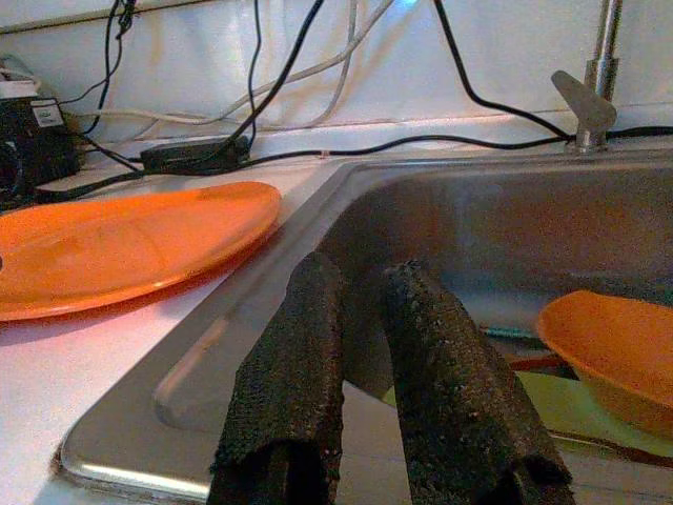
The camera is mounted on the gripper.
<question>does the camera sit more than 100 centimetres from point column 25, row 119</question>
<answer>no</answer>
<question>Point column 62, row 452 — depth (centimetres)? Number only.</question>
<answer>13</answer>
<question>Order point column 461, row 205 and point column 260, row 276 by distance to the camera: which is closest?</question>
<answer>point column 260, row 276</answer>
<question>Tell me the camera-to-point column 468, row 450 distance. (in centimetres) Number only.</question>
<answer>6</answer>
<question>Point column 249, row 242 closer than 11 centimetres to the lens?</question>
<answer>no</answer>
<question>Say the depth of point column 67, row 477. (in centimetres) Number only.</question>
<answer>12</answer>
